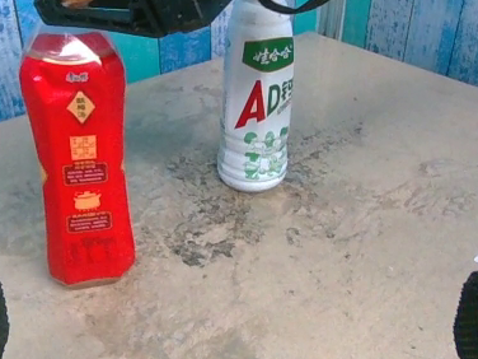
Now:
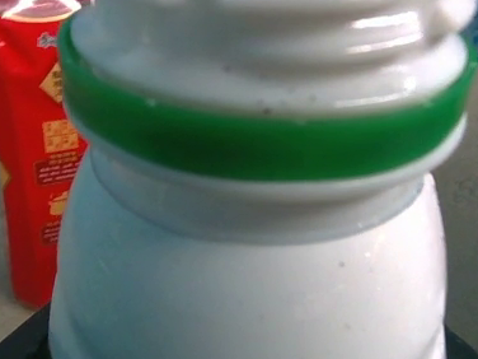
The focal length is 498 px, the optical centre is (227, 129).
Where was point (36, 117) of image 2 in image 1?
[65, 132]
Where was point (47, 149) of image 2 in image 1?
[73, 157]
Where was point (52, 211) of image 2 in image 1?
[77, 206]
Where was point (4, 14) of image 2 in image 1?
[44, 58]
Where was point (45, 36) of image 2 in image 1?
[71, 74]
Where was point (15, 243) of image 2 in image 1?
[52, 234]
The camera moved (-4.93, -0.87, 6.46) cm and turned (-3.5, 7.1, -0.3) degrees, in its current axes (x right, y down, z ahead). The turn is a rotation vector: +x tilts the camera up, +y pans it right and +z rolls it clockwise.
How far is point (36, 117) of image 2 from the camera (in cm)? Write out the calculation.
Same point in image 1: (65, 132)
Lens distortion: small
Without the rotation = (65, 132) rotated by (3.5, -7.1, 0.3) degrees = (-7, 100)
Shift in x = -7 − 36 = -43 px
Pixels from centre = -7 − 227 = -234 px
Depth = (focal length × move right − pixels from centre × move ahead) ÷ shift = (498 × (-4.93) − (-234) × 6.46) ÷ (-43) = (-2455.14 − (-1511.64)) ÷ (-43) = -943.5 ÷ (-43) = 21.9 cm
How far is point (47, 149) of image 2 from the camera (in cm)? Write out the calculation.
Same point in image 1: (73, 157)
Lens distortion: small
Without the rotation = (73, 157) rotated by (3.5, -7.1, 0.3) degrees = (3, 126)
Shift in x = 3 − 47 = -44 px
Pixels from centre = 3 − 227 = -224 px
Depth = (focal length × move right − pixels from centre × move ahead) ÷ shift = (498 × (-4.93) − (-224) × 6.46) ÷ (-44) = (-2455.14 − (-1447.04)) ÷ (-44) = -1008.1 ÷ (-44) = 22.9 cm
